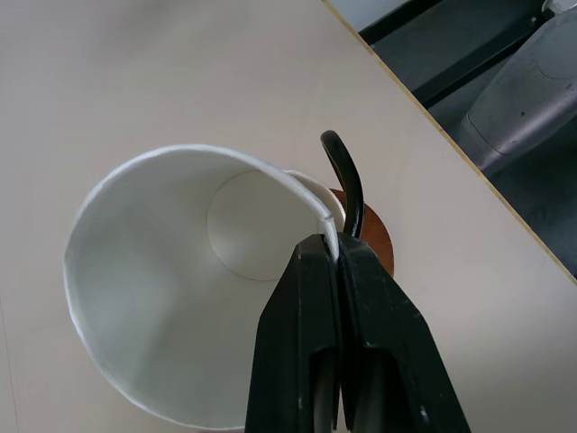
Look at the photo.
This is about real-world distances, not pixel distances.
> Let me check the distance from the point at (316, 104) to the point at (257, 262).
169 millimeters
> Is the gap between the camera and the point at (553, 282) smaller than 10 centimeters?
No
